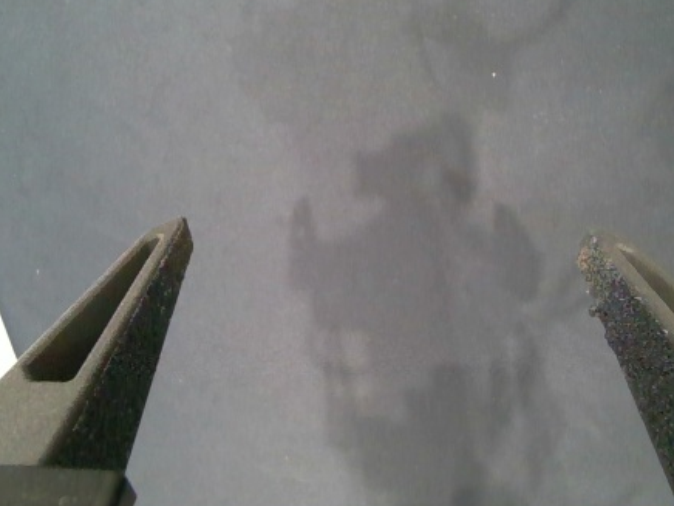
**Question:** please estimate depth for the surface at column 124, row 234
Use a full sentence.
**Answer:** The surface at column 124, row 234 sits 29.3 centimetres from the camera.

**Question:** Please report the distance between the lens and the surface at column 568, row 231. Use a full sentence.
**Answer:** The distance from the camera to the surface at column 568, row 231 comes out to 25.7 centimetres.

**Question:** Say how far the surface at column 124, row 234 is from the surface at column 650, row 163. Use a full sentence.
**Answer:** Going straight from the surface at column 124, row 234 to the surface at column 650, row 163 covers 28.5 centimetres.

**Question:** i need the depth for the surface at column 650, row 163
Use a full sentence.
**Answer:** The surface at column 650, row 163 has a depth from the camera of 24.4 centimetres.

**Question:** Tell me if the surface at column 479, row 169 is farther away than the surface at column 272, row 464.
**Answer:** no

